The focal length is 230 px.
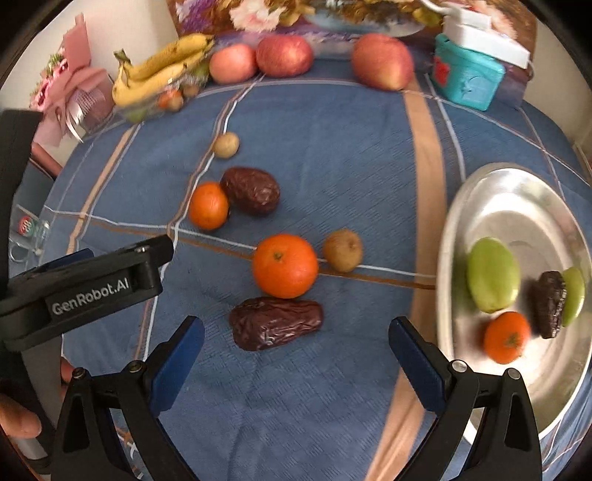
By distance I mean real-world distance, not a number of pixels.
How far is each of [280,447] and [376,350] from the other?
0.094 meters

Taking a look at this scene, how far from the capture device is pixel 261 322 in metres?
0.117

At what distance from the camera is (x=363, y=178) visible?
16.3 centimetres

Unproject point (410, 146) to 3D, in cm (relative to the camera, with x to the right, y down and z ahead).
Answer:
(10.0, -9.3, 16.2)

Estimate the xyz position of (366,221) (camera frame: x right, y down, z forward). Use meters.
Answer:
(0.050, -0.023, 0.153)

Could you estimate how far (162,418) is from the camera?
0.127 meters

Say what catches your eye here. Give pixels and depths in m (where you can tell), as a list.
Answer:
- orange (285,266): 0.123 m
- steel plate (518,192)
- wrinkled dark date (276,324): 0.119 m
- small brown fruit (342,250): 0.129 m

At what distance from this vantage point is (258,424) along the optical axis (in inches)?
4.72

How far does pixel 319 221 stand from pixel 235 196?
61 millimetres

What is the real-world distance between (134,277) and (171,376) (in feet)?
0.148

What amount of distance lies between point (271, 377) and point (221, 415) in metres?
0.050

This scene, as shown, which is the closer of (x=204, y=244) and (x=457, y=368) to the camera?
(x=457, y=368)

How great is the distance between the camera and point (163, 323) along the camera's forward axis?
154mm

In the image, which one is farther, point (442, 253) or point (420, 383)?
point (442, 253)

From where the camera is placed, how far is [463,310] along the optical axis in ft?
0.393

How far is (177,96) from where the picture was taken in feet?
0.781

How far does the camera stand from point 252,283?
154mm

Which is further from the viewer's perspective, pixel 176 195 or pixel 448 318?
pixel 176 195
